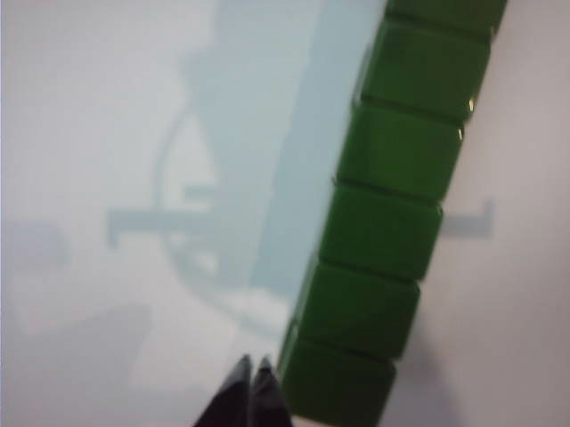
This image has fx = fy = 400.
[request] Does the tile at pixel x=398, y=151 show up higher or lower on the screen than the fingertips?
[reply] higher
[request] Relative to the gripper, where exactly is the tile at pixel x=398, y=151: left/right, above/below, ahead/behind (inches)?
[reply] 1.9 inches right, then 1.0 inches up, then 3.3 inches forward
